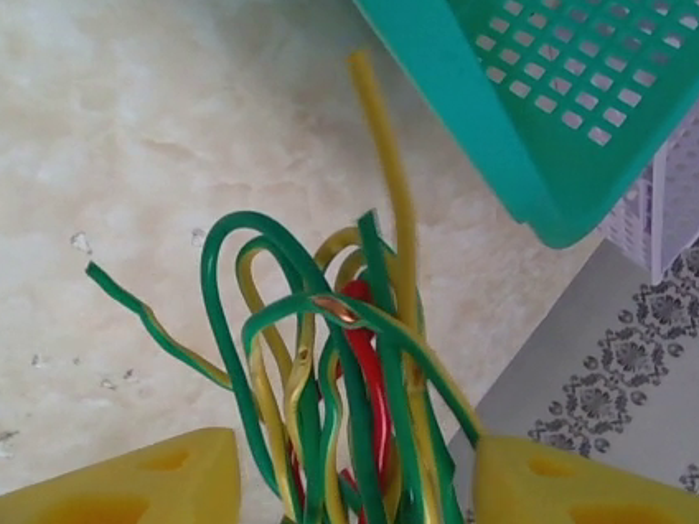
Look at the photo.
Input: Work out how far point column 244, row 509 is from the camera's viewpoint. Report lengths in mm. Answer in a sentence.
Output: In camera coordinates, point column 244, row 509 has a depth of 438 millimetres.
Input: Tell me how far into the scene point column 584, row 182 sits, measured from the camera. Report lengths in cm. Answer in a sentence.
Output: In this image, the depth of point column 584, row 182 is roughly 26.8 centimetres.
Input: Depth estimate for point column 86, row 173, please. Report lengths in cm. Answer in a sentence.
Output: The depth of point column 86, row 173 is 22.2 centimetres.
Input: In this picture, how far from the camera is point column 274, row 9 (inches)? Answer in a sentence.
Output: In camera coordinates, point column 274, row 9 has a depth of 9.2 inches.
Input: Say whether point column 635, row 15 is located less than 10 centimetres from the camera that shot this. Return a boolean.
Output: False
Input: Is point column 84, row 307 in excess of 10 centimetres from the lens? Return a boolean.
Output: True
